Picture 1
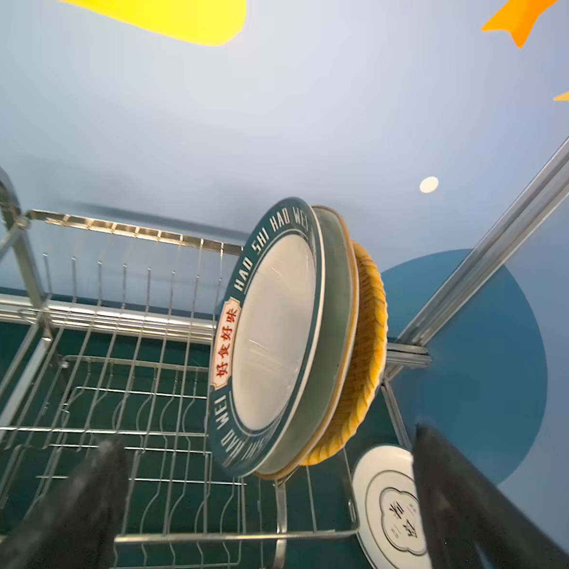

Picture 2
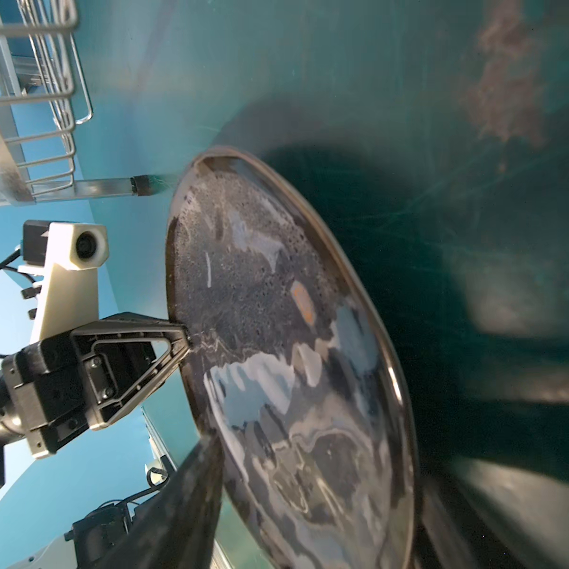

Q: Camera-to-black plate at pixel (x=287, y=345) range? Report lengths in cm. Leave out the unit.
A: 10.4
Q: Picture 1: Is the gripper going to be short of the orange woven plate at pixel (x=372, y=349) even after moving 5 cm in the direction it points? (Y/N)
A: Y
